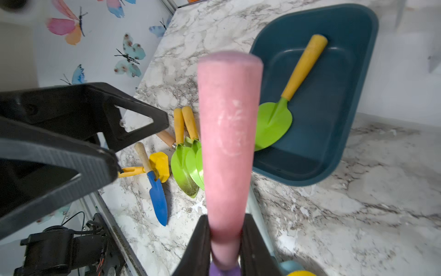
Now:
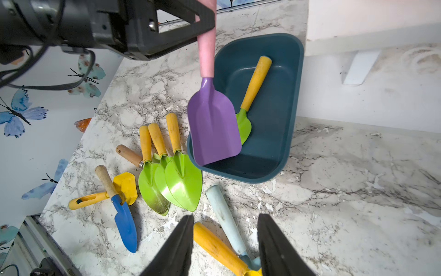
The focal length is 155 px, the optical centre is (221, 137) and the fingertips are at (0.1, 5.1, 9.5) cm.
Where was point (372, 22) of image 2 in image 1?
out of view
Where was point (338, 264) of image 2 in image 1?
out of view
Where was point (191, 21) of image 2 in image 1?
out of view
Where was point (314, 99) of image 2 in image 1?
[382, 91]
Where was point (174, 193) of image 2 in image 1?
[202, 179]
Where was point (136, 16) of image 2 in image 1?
out of view
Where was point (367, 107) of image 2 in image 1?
out of view
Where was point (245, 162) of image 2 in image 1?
[281, 158]
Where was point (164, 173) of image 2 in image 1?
[195, 158]
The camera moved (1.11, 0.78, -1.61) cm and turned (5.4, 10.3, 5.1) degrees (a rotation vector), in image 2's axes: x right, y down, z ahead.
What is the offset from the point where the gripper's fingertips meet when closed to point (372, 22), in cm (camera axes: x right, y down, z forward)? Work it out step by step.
Match in image 1: out of view, so can't triangulate
Depth ≈ 11.5 cm
Right of the camera ≈ 11.3 cm
Down from the camera ≈ -8.0 cm
Offset = (right, down, depth) − fingertips = (11.3, -8.0, 11.5) − (0.1, 5.1, 9.5) = (11.2, -13.1, 2.0) cm
Would closing now pinch that exact spot? no
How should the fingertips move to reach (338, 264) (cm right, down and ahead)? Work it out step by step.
Match in image 1: out of view, so can't triangulate
Depth ≈ 19.5 cm
Right of the camera ≈ 14.8 cm
Down from the camera ≈ 15.0 cm
Offset = (right, down, depth) − fingertips = (14.8, 15.0, 19.5) − (0.1, 5.1, 9.5) = (14.7, 9.9, 10.0) cm
Would closing now pinch that exact spot? no
